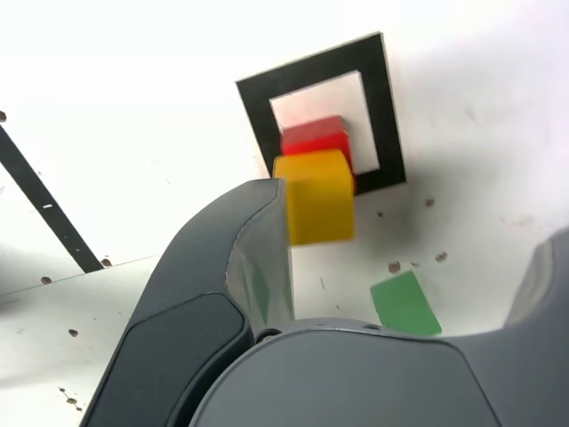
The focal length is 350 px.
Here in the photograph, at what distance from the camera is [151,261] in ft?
0.991

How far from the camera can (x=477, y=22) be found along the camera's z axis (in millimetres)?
210

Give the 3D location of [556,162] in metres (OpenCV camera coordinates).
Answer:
(0.201, -0.038, 0.252)

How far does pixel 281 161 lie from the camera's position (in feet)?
0.667

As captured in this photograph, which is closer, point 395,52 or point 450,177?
point 395,52

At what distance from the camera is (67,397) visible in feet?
1.308

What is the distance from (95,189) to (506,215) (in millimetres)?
325

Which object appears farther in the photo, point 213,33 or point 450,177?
point 450,177

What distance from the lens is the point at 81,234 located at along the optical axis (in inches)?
11.41

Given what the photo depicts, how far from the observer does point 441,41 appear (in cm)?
21.6

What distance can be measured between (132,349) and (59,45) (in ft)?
0.770

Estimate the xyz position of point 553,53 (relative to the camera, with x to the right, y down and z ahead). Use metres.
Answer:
(0.172, -0.101, 0.218)

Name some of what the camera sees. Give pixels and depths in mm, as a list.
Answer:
- green cube (405, 303): 296 mm
- strip (44, 205): 278 mm
- red cube (314, 137): 210 mm
- yellow cube (316, 195): 179 mm

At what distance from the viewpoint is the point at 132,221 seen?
28.3cm

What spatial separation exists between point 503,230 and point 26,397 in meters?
0.531

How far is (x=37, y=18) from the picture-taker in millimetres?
214

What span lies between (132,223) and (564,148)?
13.06 inches

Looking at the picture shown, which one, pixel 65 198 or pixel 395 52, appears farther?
pixel 65 198
